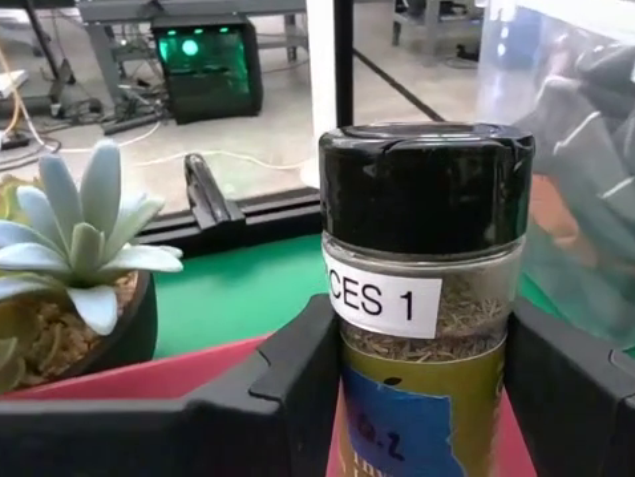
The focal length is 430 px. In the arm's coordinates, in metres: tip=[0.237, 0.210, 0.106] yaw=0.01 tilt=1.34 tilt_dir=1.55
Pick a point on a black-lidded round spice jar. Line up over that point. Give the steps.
Black-lidded round spice jar: at (424, 251)
Spot straight below the gripper: (417, 316)
Offset right in the image ~ -0.005 m
Offset up in the image ~ -0.020 m (as if seen from straight overhead; perspective puts the point's pixel above the landing spot)
Image right, in the arm's axes = (cos(yaw), sin(yaw)) = (cos(0.01), sin(0.01)) = (1.000, 0.010)
Image up, in the arm's axes = (-sin(yaw), cos(yaw)) = (-0.010, 1.000)
Move = offset right * image right + offset up * image up = -0.005 * (1.000, 0.010) + (-0.020) * (-0.010, 1.000) = (-0.005, -0.020) m
Target = tip + move = (0.237, 0.210) + (-0.005, -0.020) = (0.232, 0.190) m
Distance to move = sqrt((-0.005)**2 + (-0.020)**2) = 0.021 m
Lined up before moving (within 0.02 m)? 0.021 >= 0.02, so no
